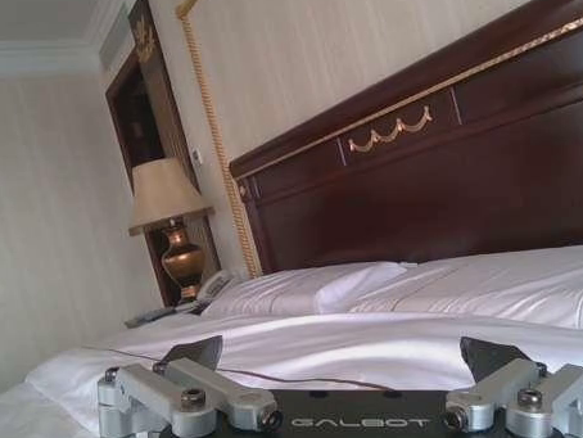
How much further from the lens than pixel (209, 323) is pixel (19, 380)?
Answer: 6.7 ft, approximately.
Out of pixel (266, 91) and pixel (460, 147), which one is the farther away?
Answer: Looks like pixel (266, 91).
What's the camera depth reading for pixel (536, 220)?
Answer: Approximately 3.7 ft.
